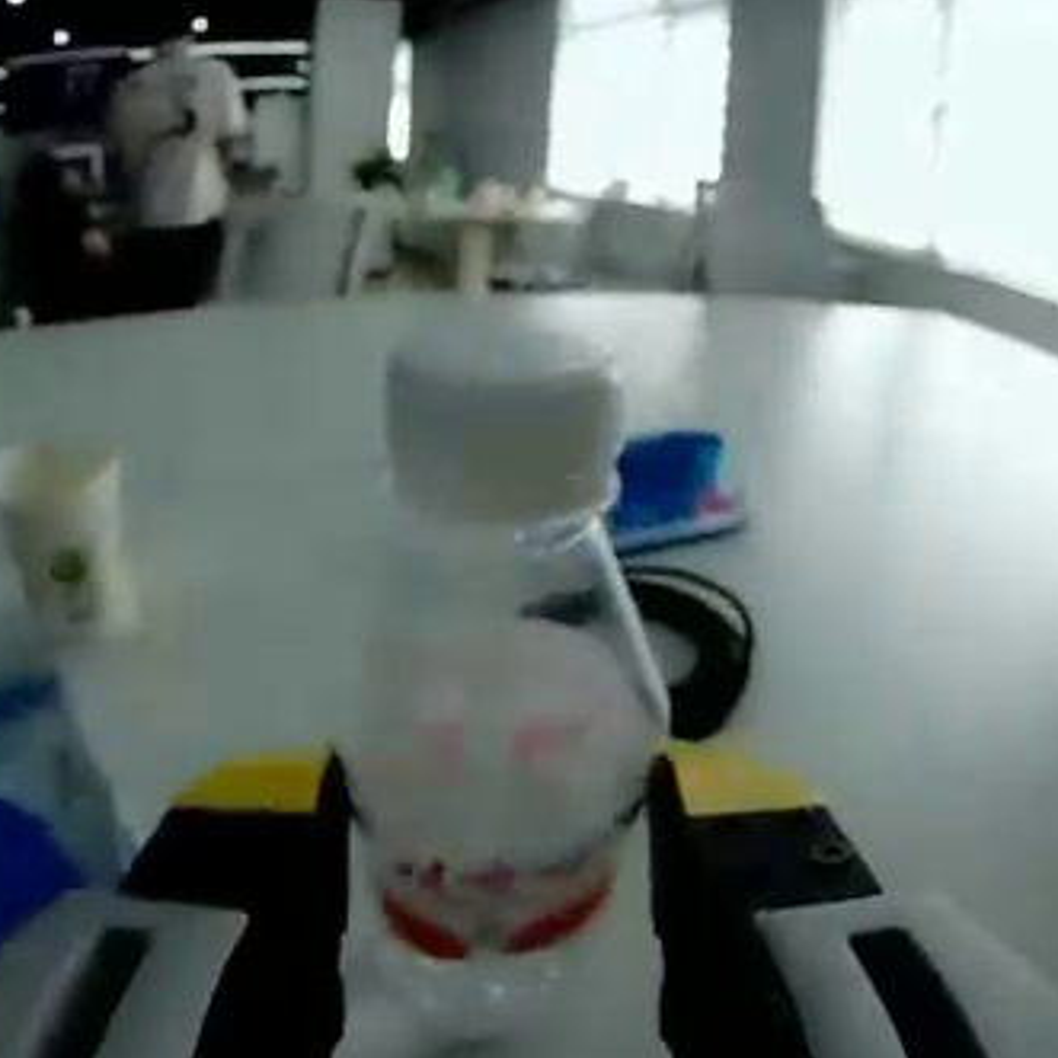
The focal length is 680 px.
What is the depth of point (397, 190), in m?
3.364
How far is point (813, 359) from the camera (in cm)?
85.9
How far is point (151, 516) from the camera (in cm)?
37.5
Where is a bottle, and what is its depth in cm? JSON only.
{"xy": [516, 704], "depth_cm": 8.4}
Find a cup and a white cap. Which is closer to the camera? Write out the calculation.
Cup: pixel (55, 497), depth ≈ 23.4 cm
White cap: pixel (503, 413), depth ≈ 8.2 cm
Compare the depths: 8.2 < 23.4
Closer: white cap
